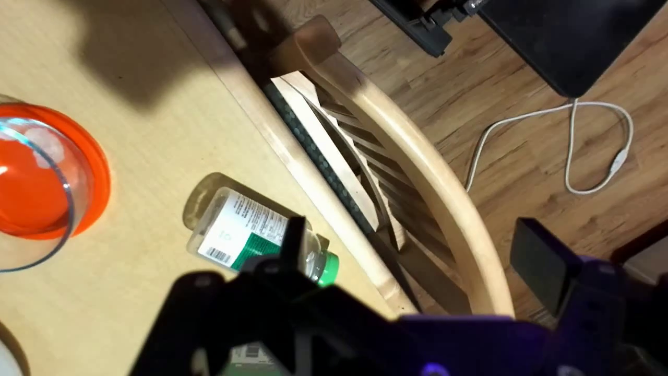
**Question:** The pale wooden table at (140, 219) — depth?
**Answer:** 17.8 in

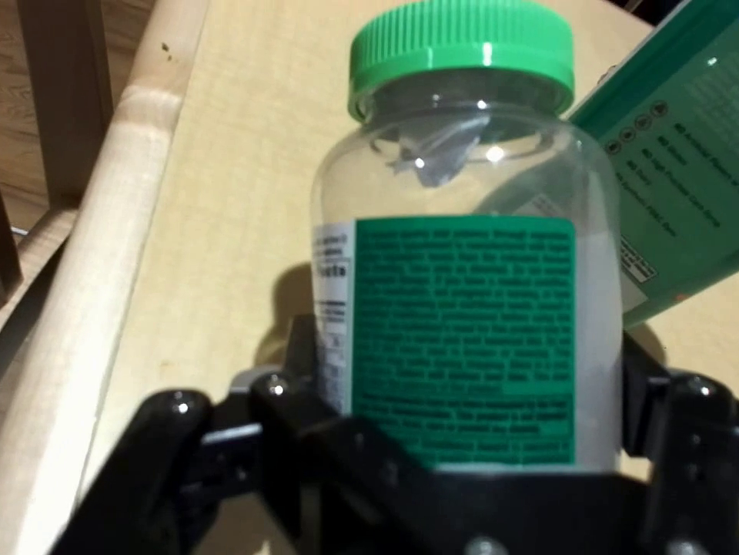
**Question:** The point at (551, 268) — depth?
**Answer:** 4.4 in

